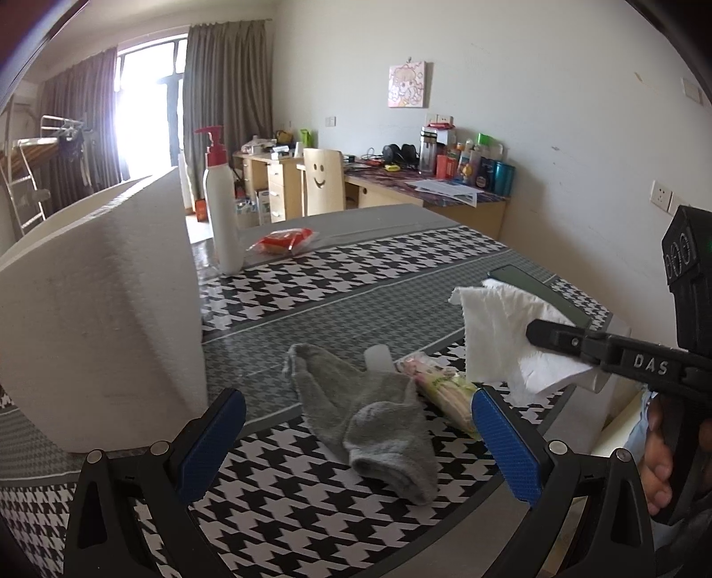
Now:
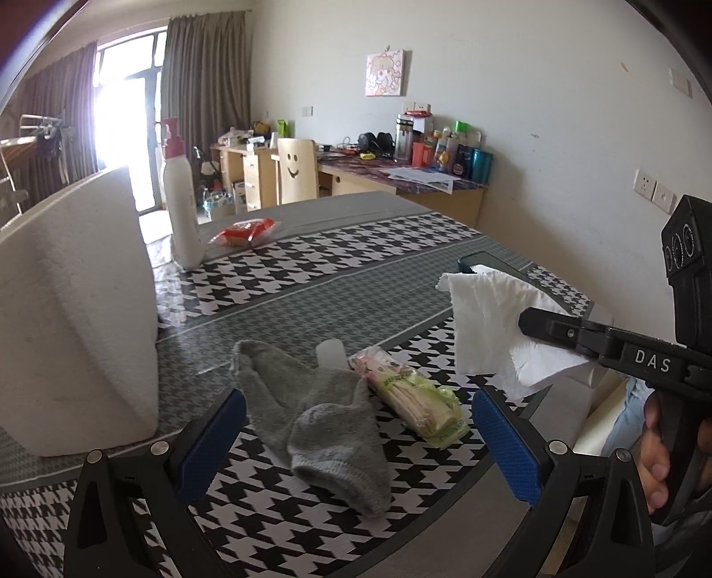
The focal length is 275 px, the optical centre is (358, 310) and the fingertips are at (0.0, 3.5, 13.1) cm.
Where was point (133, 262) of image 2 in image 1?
[185, 264]
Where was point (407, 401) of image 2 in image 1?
[455, 399]
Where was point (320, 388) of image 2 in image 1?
[373, 388]
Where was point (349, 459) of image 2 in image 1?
[404, 451]
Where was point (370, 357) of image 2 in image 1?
[418, 361]
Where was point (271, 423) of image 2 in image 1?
[326, 421]
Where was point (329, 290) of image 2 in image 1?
[370, 299]
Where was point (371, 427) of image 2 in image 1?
[422, 423]
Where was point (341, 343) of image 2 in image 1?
[388, 349]
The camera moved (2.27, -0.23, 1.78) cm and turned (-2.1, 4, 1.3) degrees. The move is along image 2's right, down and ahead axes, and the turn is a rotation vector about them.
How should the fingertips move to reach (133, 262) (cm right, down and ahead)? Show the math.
Same point in image 1: (185, 264)
Lens distortion: too large to triangulate
Depth by eye ≈ 16.7 cm
Right of the camera ≈ -18.4 cm
Down from the camera ≈ -3.9 cm
From the fingertips = (right, down, depth) − fingertips = (-18.4, -3.9, 16.7) − (0.0, 3.5, 13.1) = (-18.4, -7.4, 3.6) cm
If I closed now, would that point be between the fingertips? no
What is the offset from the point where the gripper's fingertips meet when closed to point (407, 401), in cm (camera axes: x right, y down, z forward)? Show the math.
Same point in image 1: (455, 399)
Lens distortion: too large to triangulate
Depth by eye ≈ 14.8 cm
Right of the camera ≈ 2.8 cm
Down from the camera ≈ 5.2 cm
From the fingertips = (right, down, depth) − fingertips = (2.8, 5.2, 14.8) − (0.0, 3.5, 13.1) = (2.8, 1.7, 1.7) cm
If I closed now, would that point be between the fingertips? no
